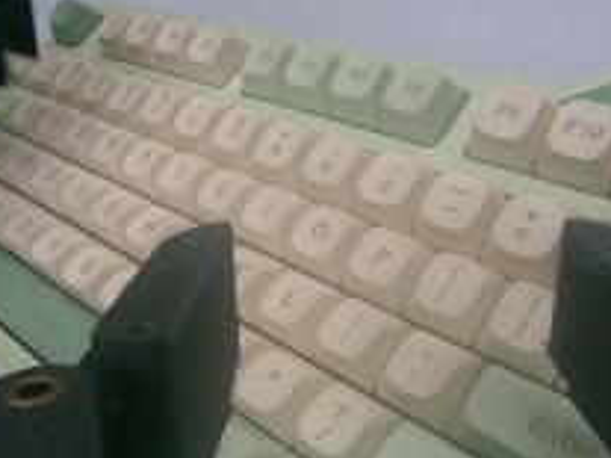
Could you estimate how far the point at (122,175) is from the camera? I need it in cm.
The depth is 21.1 centimeters.

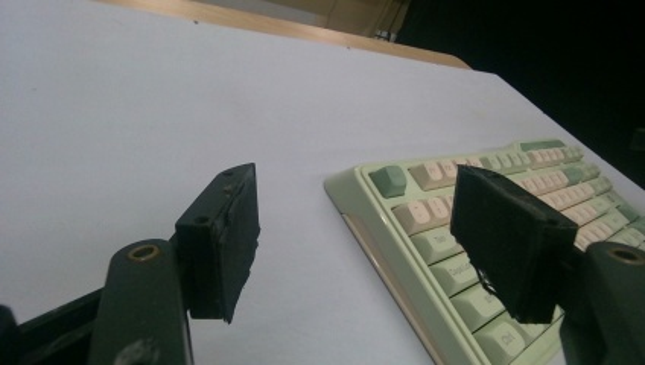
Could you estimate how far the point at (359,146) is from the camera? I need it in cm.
The depth is 28.3 centimeters.

